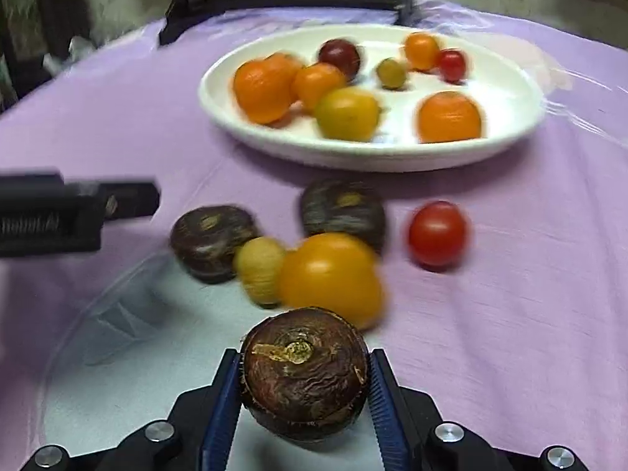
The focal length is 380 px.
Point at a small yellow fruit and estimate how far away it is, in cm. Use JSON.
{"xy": [260, 258], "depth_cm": 15.8}
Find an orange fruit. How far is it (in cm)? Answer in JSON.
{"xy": [447, 115], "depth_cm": 19.2}
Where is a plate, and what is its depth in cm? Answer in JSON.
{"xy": [509, 98], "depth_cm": 25.0}
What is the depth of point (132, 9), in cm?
114.0
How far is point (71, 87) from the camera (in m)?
0.385
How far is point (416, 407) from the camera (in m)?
0.087
